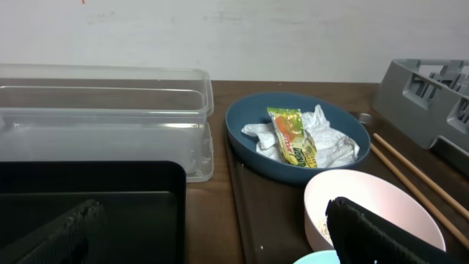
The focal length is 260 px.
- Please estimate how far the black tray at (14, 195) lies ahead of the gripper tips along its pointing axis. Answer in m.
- ~0.160 m
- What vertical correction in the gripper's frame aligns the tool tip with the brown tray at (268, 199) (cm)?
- Down: 15.3 cm
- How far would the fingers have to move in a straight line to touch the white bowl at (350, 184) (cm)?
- ~25.4 cm
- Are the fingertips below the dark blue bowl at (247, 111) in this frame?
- Yes
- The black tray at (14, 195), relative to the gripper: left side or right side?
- Left
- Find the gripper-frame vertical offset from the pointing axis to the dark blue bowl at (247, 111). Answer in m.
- Down: 0.109 m
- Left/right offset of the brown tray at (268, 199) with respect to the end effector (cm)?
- Right: 6.6 cm
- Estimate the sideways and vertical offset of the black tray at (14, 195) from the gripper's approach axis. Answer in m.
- Left: 0.234 m and down: 0.139 m
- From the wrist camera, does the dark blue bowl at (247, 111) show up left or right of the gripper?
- Right
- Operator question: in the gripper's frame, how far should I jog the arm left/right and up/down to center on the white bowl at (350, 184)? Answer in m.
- Right: 0.154 m and down: 0.122 m
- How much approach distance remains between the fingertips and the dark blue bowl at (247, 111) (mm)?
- ~330 mm
